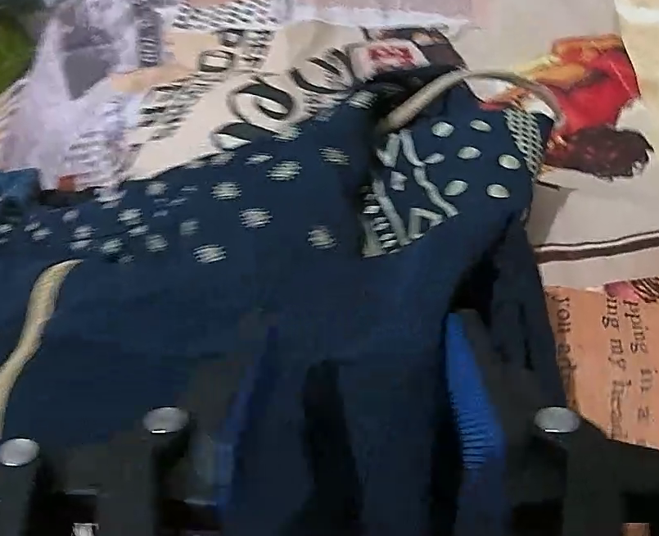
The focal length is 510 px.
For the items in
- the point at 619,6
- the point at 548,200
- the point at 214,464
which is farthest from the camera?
the point at 619,6

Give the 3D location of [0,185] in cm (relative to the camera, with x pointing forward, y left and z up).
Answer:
(40.2, 31.4, 6.7)

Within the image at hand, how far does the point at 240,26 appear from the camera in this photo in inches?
19.14

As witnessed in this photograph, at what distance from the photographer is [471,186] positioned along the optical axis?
203 mm

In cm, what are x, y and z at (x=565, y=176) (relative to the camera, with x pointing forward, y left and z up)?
(28.5, -14.6, 5.4)

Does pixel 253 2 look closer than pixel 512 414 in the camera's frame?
No

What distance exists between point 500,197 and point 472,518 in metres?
0.15

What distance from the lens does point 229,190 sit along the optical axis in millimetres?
245

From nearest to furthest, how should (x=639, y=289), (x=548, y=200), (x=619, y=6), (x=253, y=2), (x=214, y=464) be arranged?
(x=214, y=464)
(x=639, y=289)
(x=548, y=200)
(x=619, y=6)
(x=253, y=2)

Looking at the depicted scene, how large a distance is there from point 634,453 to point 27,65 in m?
1.93

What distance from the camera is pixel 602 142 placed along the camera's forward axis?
12.35 inches

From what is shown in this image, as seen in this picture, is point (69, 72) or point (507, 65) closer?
point (507, 65)

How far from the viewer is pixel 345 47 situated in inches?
17.22

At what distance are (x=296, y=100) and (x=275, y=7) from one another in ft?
0.68

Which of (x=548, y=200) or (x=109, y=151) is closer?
(x=548, y=200)

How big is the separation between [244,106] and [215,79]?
7.8 centimetres

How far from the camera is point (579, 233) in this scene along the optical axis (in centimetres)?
21.8

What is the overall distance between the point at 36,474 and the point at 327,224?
0.540ft

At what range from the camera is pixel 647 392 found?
0.16 metres

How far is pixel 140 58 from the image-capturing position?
0.48 meters

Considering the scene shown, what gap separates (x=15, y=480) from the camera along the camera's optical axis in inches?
2.51

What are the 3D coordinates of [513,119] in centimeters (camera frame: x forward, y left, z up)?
(21.8, -8.6, 6.8)
